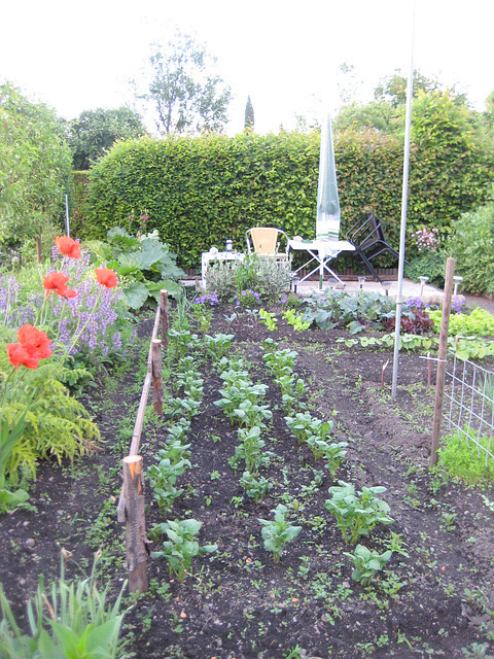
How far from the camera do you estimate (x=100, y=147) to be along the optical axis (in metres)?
16.0

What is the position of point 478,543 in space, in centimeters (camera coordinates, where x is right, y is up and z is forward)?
(102, -94, 227)

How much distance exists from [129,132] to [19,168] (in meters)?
12.4

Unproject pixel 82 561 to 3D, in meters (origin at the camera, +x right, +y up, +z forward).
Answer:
(-0.62, -0.87, 1.95)

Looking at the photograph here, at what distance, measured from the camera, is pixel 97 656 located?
1.20m

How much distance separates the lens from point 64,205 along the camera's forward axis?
30.8 ft

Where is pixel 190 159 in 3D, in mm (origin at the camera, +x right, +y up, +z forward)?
(-926, 2811, 8531)

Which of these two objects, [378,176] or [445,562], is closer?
[445,562]

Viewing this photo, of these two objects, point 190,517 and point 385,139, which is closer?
point 190,517

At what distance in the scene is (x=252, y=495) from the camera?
2.42 m

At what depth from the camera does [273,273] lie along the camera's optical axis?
6520 mm

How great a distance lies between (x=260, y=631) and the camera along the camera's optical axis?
1722 mm

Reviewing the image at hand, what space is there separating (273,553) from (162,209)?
7310 millimetres

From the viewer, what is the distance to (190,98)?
2494 cm

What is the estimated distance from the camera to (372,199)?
29.0 ft

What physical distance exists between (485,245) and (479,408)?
483cm

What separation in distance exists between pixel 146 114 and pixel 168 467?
25.6 metres

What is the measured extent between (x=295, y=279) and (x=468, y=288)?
9.01 feet

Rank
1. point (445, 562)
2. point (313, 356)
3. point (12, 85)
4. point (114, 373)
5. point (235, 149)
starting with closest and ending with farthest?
point (445, 562), point (114, 373), point (313, 356), point (12, 85), point (235, 149)

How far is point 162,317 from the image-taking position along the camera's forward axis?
457 cm

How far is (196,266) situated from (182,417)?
5.88 m

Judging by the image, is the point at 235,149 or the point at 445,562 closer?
the point at 445,562

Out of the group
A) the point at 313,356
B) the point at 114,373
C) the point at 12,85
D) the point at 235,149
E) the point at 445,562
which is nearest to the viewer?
the point at 445,562
